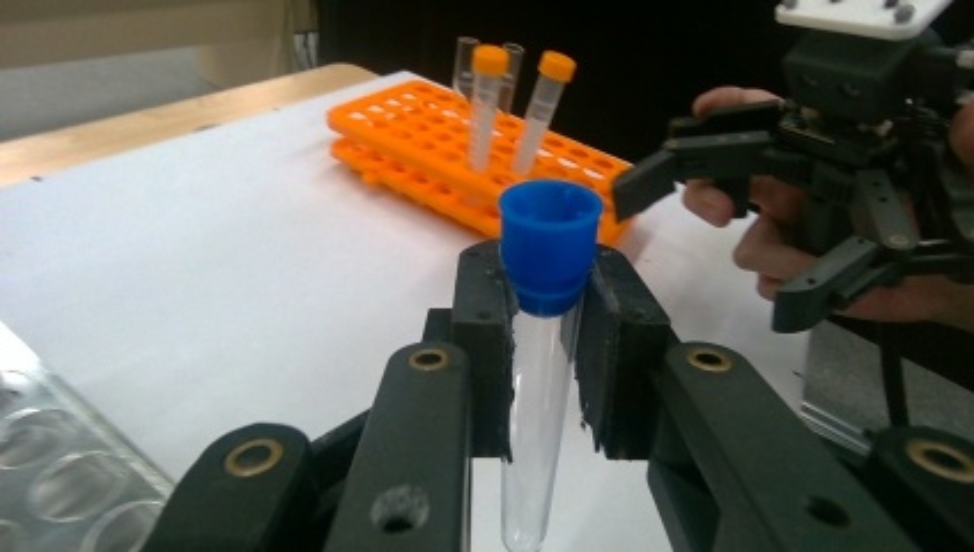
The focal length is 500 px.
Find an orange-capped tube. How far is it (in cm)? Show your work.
Pixel: (488, 54)
Opposite edges: (484, 169), (491, 47)
Apparent span = √((491 − 484)² + (169 − 47)²) = 122 px
Actual span ≈ 8.0 cm
Depth = focal length × actual span / apparent span = 500 × 8.0 / 122 = 32.8 cm
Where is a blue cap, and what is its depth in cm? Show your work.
Pixel: (550, 208)
Opposite edges: (550, 180), (550, 316)
Apparent span = 316 − 180 = 136 px
Actual span ≈ 2.7 cm
Depth = focal length × actual span / apparent span = 500 × 2.7 / 136 = 9.9 cm
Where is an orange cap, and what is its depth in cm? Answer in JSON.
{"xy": [557, 65], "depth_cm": 31.1}
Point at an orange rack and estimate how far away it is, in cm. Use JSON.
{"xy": [403, 125], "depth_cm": 39.1}
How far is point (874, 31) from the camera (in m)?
0.18
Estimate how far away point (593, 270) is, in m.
0.10
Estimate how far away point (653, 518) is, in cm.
23.2
